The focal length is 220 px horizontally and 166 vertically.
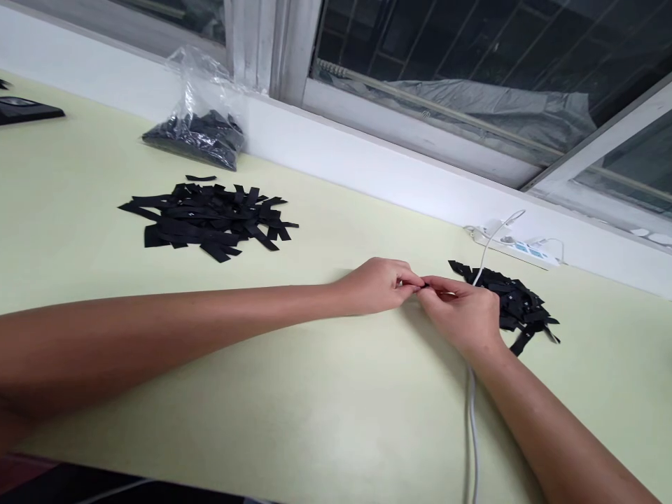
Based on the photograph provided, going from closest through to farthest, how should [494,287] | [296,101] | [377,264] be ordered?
[377,264] < [494,287] < [296,101]

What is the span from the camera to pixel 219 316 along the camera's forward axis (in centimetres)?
18.2

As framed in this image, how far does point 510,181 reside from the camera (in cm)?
56.1

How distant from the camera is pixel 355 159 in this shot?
1.660ft

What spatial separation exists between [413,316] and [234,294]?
0.755 feet

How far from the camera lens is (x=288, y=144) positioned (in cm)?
50.8

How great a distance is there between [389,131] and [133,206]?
0.56 m

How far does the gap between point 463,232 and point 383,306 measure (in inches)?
16.76

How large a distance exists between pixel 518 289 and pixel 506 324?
0.08 m

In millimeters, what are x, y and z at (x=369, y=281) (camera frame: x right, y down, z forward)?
(38, 44, 244)

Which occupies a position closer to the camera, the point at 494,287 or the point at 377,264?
the point at 377,264

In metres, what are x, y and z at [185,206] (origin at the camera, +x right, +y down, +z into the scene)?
(-0.216, -0.088, 0.346)

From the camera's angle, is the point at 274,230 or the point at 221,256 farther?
the point at 274,230

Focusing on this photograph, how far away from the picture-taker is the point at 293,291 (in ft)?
0.70

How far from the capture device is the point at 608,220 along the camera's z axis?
20.61 inches

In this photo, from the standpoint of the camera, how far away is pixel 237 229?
1.135ft

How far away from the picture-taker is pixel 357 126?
55.1 centimetres

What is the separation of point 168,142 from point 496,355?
669mm

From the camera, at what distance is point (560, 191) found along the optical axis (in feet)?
1.65

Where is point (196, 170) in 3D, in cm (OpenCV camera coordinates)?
(-25.8, -20.2, 44.3)

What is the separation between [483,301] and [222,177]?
1.681ft

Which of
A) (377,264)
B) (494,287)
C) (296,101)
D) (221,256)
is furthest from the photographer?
(296,101)
